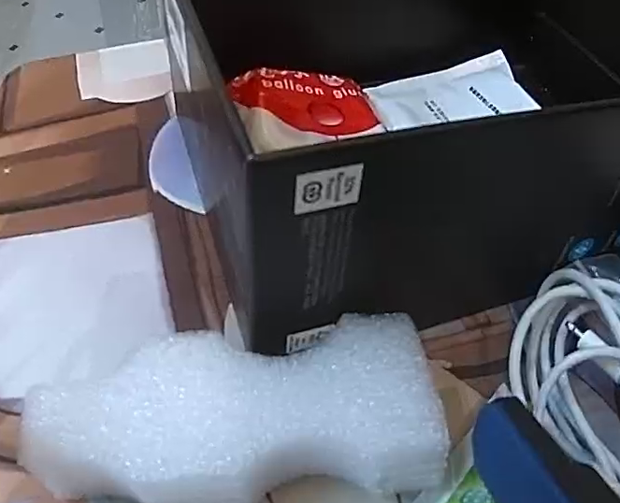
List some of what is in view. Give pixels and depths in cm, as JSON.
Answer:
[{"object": "white packet", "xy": [454, 91], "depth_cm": 22.3}, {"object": "white foam block", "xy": [239, 419], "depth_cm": 11.6}, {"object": "red-and-white pouch", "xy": [305, 101], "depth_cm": 17.8}, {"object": "black box", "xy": [425, 213], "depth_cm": 12.0}]

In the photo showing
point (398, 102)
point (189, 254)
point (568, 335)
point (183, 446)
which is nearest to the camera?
point (183, 446)

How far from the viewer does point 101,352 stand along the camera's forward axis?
150mm

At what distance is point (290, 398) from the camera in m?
0.119

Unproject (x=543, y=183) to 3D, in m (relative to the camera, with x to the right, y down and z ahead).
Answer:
(0.056, -0.015, 0.128)

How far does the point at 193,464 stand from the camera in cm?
11.1

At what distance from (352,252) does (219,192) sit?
38 mm

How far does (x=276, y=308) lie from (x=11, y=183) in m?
0.126

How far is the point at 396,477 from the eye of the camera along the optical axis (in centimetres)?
11.7

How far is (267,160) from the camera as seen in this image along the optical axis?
9.4cm

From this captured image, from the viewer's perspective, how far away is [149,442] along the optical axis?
11.2cm

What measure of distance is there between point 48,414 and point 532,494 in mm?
99

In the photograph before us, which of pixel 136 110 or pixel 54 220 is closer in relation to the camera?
pixel 54 220

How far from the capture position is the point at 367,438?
0.375 feet

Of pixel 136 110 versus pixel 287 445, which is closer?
pixel 287 445

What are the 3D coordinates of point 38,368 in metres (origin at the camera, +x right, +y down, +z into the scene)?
(-0.074, 0.033, 0.144)

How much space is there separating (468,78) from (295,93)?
8.9 cm

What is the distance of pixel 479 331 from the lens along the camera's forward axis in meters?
0.163
